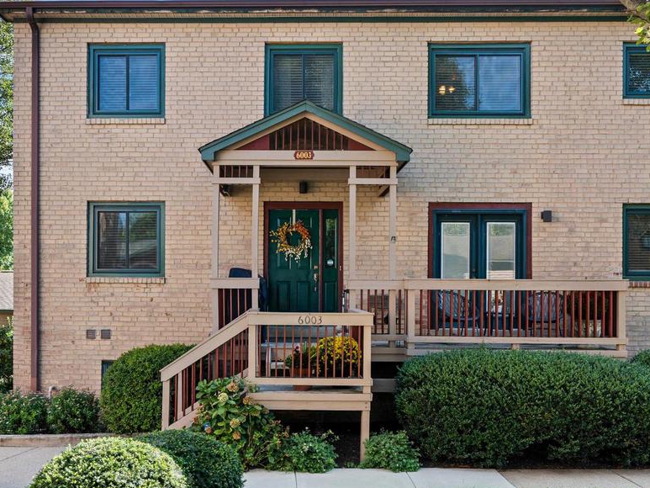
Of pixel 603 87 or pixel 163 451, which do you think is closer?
pixel 163 451

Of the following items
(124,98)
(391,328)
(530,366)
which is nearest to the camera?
(530,366)

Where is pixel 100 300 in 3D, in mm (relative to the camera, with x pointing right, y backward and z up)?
(-3976, -10830, -1006)

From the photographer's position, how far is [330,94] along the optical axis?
11.3 m

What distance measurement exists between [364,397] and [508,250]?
461 cm

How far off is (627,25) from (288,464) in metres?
9.40

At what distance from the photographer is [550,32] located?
11.4 metres

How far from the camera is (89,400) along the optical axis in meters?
9.96

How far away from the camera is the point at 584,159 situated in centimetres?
1133

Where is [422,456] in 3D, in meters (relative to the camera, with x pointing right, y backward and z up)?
(1.26, -8.20, -2.78)

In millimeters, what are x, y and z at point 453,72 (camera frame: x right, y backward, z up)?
(2248, -11416, 3012)

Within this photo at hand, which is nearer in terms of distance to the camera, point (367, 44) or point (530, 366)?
point (530, 366)

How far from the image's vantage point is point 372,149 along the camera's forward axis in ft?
32.0

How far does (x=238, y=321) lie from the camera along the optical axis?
8.20 m

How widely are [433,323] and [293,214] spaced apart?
3.30 meters

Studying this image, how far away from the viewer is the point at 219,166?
31.8 ft

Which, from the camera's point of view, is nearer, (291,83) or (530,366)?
(530,366)

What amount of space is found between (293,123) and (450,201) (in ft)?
10.7

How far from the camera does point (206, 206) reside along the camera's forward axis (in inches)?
432

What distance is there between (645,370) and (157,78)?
888 centimetres

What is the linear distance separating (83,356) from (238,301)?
10.6 feet

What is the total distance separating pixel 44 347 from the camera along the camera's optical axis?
10692 mm

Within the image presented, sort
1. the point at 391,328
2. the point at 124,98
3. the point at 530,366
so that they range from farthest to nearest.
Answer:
the point at 124,98
the point at 391,328
the point at 530,366
